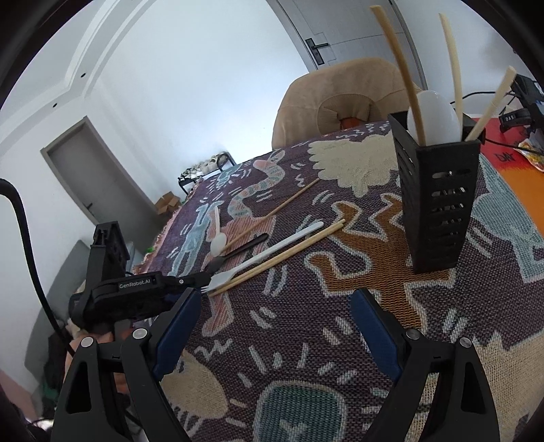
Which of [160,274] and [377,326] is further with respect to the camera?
[160,274]

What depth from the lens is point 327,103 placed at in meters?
0.559

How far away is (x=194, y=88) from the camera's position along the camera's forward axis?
4.730 ft

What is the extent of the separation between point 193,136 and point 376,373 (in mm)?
2224

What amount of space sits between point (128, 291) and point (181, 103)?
6.719 feet

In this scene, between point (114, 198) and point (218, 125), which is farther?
point (114, 198)

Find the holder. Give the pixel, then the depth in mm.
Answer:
(439,200), 102 mm

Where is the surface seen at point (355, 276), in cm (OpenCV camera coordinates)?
(7.8, 4.1, 19.0)

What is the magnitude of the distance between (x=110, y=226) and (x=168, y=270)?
0.182 meters

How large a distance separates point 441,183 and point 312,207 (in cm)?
20.5

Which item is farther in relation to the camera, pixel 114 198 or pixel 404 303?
pixel 114 198

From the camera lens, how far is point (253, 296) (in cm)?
23.2

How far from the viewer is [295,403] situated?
12.9cm

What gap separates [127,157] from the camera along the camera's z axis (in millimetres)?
2151

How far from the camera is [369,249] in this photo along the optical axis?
20.3cm

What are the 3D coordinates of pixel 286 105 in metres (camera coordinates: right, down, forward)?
(0.039, -0.438, 0.616)

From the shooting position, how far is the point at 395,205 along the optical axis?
0.223 metres

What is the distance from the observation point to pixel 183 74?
1.326 meters
